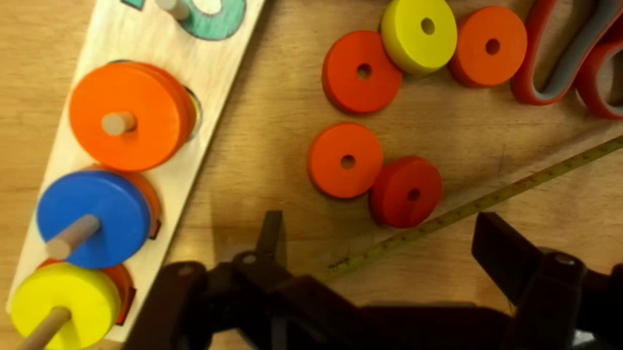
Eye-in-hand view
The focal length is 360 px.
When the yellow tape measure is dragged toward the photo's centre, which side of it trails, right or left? Right.
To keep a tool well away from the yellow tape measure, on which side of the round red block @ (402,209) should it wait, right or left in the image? Left.
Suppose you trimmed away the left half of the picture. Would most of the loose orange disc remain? Yes.
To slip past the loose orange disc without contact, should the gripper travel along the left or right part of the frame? Left.
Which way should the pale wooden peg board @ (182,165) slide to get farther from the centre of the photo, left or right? Left.
